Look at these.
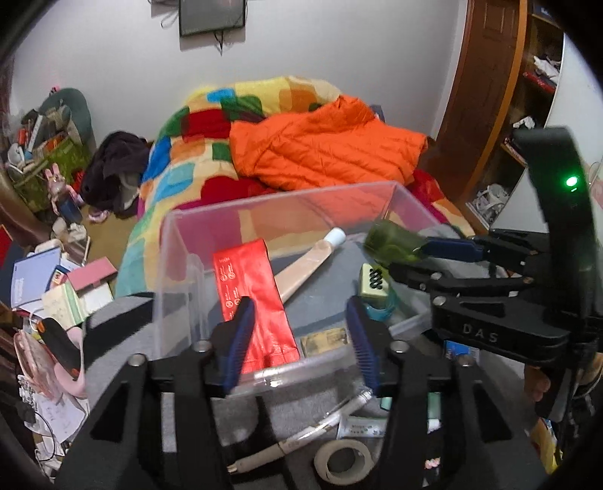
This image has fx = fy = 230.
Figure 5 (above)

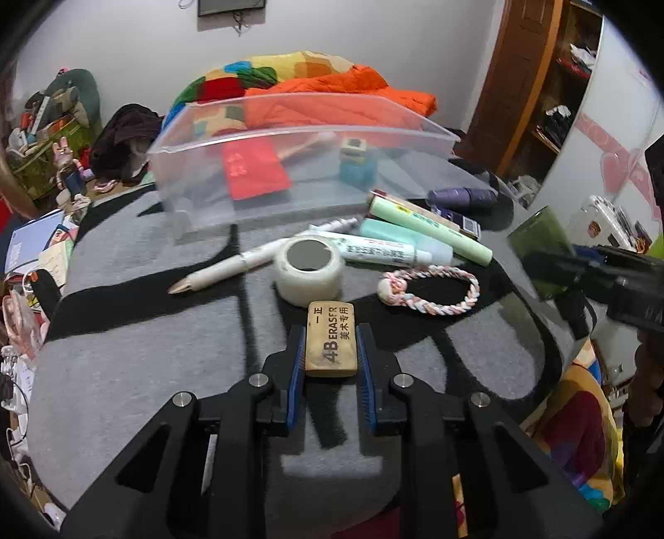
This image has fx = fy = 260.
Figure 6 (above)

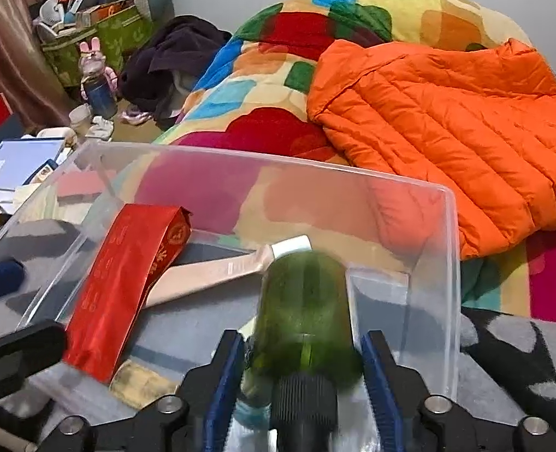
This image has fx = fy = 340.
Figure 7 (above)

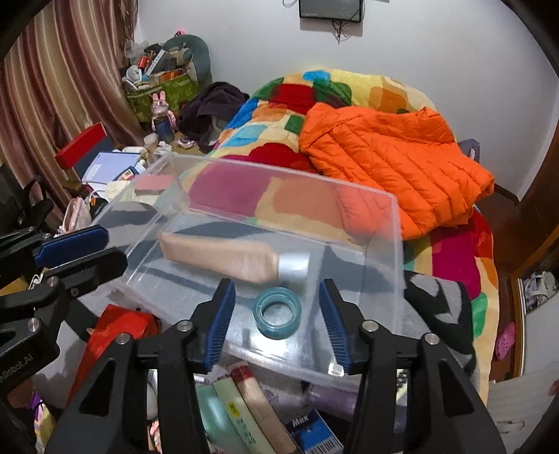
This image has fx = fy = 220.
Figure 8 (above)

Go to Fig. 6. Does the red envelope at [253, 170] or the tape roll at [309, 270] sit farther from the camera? The red envelope
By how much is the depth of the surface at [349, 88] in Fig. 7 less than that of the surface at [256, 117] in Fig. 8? 17.1 cm
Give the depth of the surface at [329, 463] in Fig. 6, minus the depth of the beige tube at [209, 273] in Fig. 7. -11.9 cm
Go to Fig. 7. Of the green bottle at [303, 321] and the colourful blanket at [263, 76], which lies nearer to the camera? The green bottle
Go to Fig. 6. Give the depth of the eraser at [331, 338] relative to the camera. Roughly 11.7 cm
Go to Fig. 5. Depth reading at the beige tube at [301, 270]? Roughly 23.2 cm
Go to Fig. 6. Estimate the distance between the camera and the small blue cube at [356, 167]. Roughly 19.5 cm
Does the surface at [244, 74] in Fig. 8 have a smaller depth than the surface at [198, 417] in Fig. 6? No
